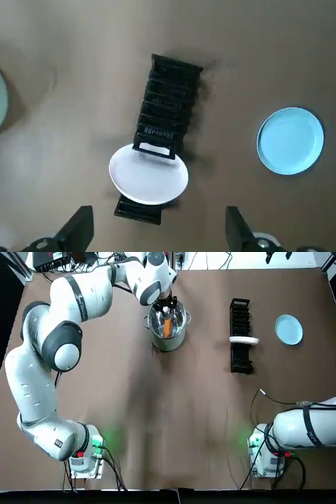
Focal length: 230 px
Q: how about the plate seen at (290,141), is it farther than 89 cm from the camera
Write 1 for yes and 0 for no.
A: 0
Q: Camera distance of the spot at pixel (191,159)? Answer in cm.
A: 61.4
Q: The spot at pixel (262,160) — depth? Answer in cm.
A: 60.4
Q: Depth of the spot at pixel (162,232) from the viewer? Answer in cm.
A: 64.4
